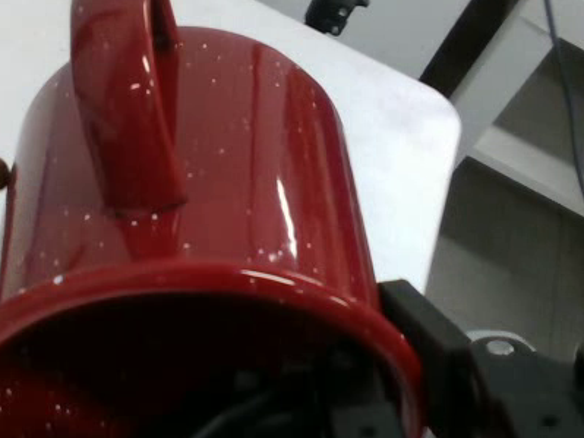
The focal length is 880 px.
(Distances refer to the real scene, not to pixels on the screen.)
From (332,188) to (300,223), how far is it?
0.022m

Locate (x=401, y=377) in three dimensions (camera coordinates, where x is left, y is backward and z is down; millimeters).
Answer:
(-19, -155, 28)

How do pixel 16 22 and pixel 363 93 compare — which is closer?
pixel 16 22

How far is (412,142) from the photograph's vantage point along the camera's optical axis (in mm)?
556

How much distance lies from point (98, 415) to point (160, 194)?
84mm

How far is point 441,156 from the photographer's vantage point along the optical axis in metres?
0.559

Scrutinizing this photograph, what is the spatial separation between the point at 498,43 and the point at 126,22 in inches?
37.37

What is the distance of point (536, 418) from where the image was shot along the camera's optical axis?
12.5 cm

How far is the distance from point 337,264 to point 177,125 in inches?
1.59

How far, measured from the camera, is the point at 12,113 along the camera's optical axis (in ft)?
1.466

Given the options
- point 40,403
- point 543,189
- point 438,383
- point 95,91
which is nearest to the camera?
point 95,91

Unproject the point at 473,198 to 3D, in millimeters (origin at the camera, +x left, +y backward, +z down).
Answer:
(-292, -1457, -33)

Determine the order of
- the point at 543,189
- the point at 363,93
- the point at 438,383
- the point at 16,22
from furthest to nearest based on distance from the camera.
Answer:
1. the point at 543,189
2. the point at 363,93
3. the point at 16,22
4. the point at 438,383

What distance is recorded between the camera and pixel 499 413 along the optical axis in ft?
0.424

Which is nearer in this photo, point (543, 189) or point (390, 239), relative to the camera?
point (390, 239)

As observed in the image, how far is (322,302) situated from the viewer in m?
0.143

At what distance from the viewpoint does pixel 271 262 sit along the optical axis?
0.465 feet

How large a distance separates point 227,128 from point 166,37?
0.099 ft

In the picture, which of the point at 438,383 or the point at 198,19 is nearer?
the point at 438,383

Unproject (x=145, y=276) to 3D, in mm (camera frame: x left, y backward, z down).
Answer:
(22, -133, 9)

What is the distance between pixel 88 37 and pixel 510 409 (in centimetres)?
8.5

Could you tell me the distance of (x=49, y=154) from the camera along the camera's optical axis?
0.168 m

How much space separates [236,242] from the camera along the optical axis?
142 millimetres
